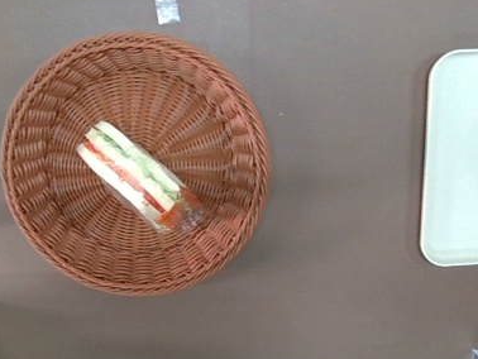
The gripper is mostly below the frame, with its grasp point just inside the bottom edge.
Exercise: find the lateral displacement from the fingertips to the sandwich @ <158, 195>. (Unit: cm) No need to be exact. left by 3 centimeters
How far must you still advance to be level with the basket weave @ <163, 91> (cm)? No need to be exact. 42 centimeters
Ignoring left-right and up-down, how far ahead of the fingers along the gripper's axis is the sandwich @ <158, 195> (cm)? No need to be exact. 32 centimeters
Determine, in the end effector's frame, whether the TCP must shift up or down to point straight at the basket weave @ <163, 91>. up
